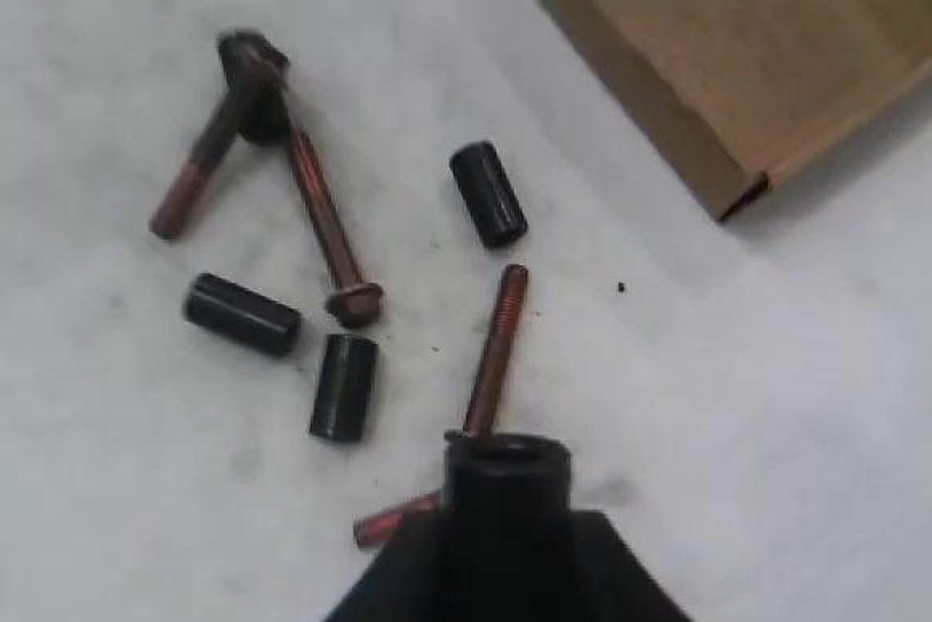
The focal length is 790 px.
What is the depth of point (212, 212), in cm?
28.6
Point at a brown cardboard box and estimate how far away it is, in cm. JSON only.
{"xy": [743, 87], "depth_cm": 31.9}
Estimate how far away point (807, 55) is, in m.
0.32
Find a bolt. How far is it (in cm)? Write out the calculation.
Location: (261, 76)
Edges: (173, 238), (265, 58)
Apparent size = sqrt((265 - 173)^2 + (238 - 58)^2) = 202 px
Real size: about 7.1 cm
Distance = focal length * real size / apparent size = 790 * 7.1 / 202 = 27.8 cm
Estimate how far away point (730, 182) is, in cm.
28.3
